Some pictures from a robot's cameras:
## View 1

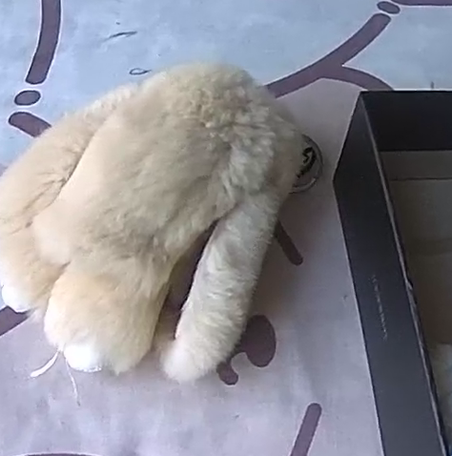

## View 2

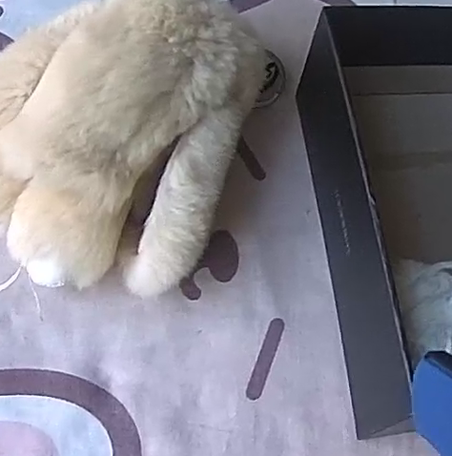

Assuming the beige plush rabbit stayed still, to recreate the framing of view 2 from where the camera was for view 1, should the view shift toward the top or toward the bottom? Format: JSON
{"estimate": "toward the bottom"}

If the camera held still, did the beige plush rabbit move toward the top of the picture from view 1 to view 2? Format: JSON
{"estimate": "yes"}

